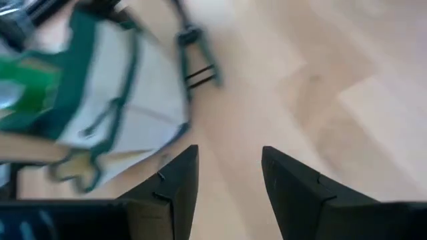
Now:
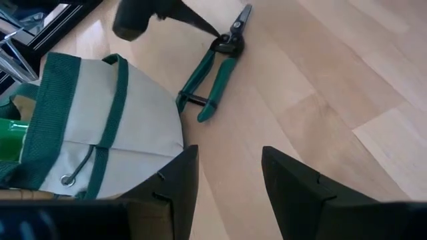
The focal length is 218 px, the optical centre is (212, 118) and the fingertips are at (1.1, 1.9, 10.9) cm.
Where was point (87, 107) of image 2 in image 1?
[107, 64]
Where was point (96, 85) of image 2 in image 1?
[115, 45]
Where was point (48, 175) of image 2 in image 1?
[68, 126]
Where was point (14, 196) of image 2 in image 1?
[35, 143]
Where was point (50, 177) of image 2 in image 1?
[70, 128]
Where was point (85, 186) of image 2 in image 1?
[102, 139]
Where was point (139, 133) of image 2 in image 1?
[150, 95]
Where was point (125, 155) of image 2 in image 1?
[138, 114]
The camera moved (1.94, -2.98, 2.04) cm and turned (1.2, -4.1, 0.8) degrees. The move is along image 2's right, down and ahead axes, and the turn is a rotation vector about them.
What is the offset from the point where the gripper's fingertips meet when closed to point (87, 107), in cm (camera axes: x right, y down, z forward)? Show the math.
In image 1: (107, 64)
Lens distortion: small
With the camera's turn undone = (107, 64) rotated by (-1.2, 4.1, -0.8) degrees = (125, 72)
Disparity in x = 125 − 87 = 38 px
Pixels from centre = 125 − 212 = -87 px
Depth = (focal length × move right − pixels from centre × move ahead) / disparity = (218 × 1.94 − (-87) × 2.04) / 38 = (422.92 − (-177.48)) / 38 = 600.4 / 38 = 15.8 cm
Right of the camera = (x − centre x) × depth / focal length = (87 − 212) × 15.8 / 218 = -9.1 cm
Down from the camera = (y − centre y) × depth / focal length = (107 − 118) × 15.8 / 218 = -0.8 cm
Offset = (right, down, depth) − fingertips = (-9.1, -0.8, 15.8) − (1.1, 1.9, 10.9) = (-10.2, -2.7, 4.9) cm
If I closed now, would that point be between the fingertips? no
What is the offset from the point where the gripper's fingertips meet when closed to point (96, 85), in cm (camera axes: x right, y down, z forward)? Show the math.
In image 1: (115, 45)
Lens distortion: small
With the camera's turn undone = (115, 45) rotated by (-1.2, 4.1, -0.8) degrees = (133, 53)
Disparity in x = 133 − 96 = 37 px
Pixels from centre = 133 − 212 = -79 px
Depth = (focal length × move right − pixels from centre × move ahead) / disparity = (218 × 1.94 − (-79) × 2.04) / 37 = (422.92 − (-161.16)) / 37 = 584.08 / 37 = 15.8 cm
Right of the camera = (x − centre x) × depth / focal length = (96 − 212) × 15.8 / 218 = -8.4 cm
Down from the camera = (y − centre y) × depth / focal length = (85 − 118) × 15.8 / 218 = -2.4 cm
Offset = (right, down, depth) − fingertips = (-8.4, -2.4, 15.8) − (1.1, 1.9, 10.9) = (-9.5, -4.3, 4.9) cm
If I closed now, would that point be between the fingertips? no
